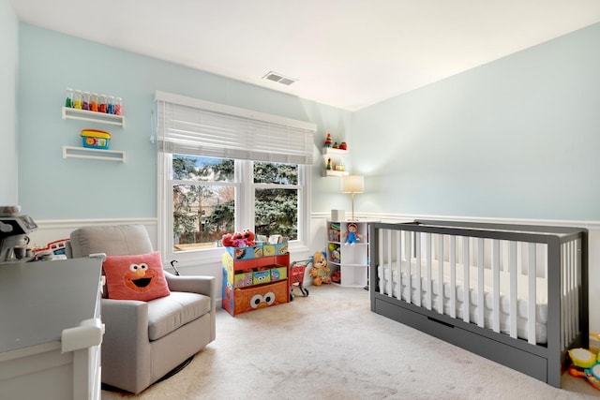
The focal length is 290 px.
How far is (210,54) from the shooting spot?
259 centimetres

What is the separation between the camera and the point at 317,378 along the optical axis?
1.72 metres

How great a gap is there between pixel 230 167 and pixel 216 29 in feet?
4.43

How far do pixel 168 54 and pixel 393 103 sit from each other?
259cm

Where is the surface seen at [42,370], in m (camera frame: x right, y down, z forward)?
(-0.47, 0.31, 0.52)

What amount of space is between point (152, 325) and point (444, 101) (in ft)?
10.9

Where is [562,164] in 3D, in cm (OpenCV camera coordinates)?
(211, -29, 231)

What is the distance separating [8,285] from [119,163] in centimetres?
182

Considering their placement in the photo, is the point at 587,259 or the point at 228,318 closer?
the point at 587,259

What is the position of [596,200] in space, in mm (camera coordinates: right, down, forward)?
(2223, 7, 2143)

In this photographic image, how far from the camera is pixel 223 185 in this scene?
10.1ft

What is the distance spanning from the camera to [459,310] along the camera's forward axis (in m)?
2.12

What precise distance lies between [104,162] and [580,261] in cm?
369

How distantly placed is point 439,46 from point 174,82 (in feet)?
7.93

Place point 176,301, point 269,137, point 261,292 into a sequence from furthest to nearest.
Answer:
point 269,137 > point 261,292 > point 176,301

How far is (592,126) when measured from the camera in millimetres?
2174

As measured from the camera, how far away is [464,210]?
9.54ft

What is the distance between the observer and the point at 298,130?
3.60 m

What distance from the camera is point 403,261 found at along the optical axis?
106 inches

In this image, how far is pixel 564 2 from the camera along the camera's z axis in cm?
192

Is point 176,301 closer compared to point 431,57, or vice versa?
point 176,301

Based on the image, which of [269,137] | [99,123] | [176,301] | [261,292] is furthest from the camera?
[269,137]
